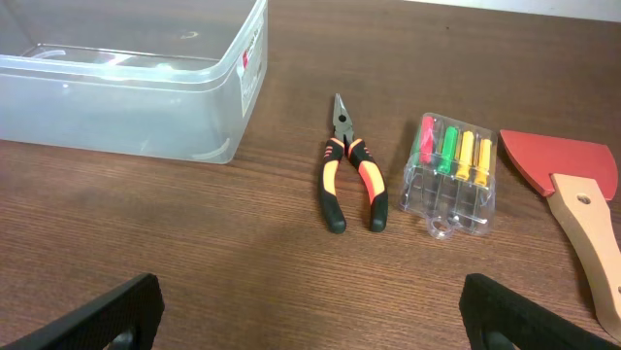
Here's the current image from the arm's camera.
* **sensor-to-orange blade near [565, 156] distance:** 29 cm
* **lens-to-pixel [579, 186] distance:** 26 cm
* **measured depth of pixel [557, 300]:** 22 cm
